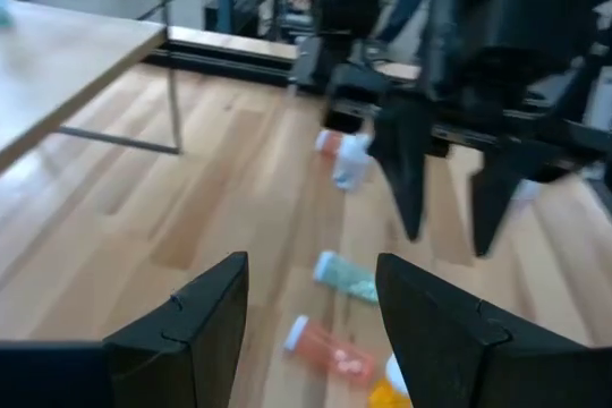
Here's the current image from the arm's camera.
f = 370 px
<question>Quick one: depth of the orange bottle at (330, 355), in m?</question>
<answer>0.28m</answer>
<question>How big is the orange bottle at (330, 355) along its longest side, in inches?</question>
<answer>3in</answer>
